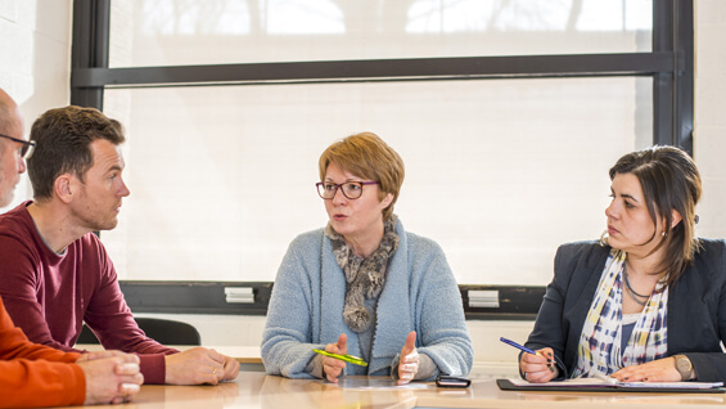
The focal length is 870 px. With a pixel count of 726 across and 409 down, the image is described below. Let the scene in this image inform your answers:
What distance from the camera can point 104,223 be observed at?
7.85 feet

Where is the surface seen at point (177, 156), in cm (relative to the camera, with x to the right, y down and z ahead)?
(-84, -22, 394)

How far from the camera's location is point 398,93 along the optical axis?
3753 millimetres

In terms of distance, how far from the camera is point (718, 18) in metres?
3.42

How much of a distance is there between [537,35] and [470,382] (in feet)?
6.44

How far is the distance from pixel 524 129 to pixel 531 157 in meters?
0.12

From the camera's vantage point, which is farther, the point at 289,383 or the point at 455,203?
the point at 455,203

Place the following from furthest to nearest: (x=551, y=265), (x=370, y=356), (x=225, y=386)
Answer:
(x=551, y=265)
(x=370, y=356)
(x=225, y=386)

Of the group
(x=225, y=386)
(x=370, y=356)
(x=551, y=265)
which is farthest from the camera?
(x=551, y=265)

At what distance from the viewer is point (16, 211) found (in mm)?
2334

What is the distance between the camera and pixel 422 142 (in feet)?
12.2

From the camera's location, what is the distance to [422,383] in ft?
7.17

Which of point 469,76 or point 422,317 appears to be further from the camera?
point 469,76

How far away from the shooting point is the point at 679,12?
350cm

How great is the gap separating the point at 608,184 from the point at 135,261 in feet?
6.92

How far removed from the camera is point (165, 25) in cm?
402

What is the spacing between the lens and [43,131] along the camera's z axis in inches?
93.5

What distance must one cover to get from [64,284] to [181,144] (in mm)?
1609

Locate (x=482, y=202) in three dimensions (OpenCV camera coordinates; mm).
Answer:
(504, -8, 3648)

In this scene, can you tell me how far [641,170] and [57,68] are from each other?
2687 mm

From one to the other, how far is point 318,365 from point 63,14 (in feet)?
8.37

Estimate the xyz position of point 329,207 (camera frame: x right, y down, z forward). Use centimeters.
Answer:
(-10, 1, 249)

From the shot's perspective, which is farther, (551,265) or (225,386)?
(551,265)
